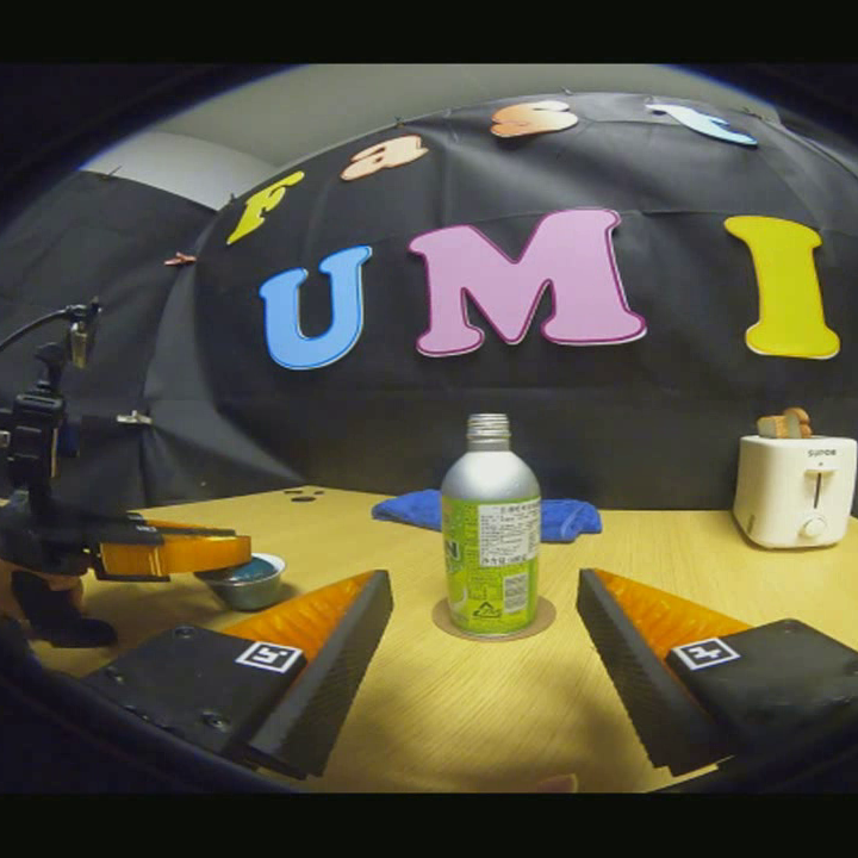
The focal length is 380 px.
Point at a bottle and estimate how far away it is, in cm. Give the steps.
Location: (493, 510)
Endpoints: (441, 524), (540, 524)
Span in the image = 540 - 441 = 99 px
Real span ≈ 6.4 cm
Depth = focal length · real span / span in the image = 380 · 6.4 / 99 = 24.6 cm
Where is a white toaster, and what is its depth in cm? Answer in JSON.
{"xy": [795, 480], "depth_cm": 30.0}
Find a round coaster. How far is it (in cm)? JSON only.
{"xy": [546, 605], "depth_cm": 28.8}
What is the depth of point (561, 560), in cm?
39.0
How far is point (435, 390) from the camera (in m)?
0.633
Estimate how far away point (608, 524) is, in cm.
50.6
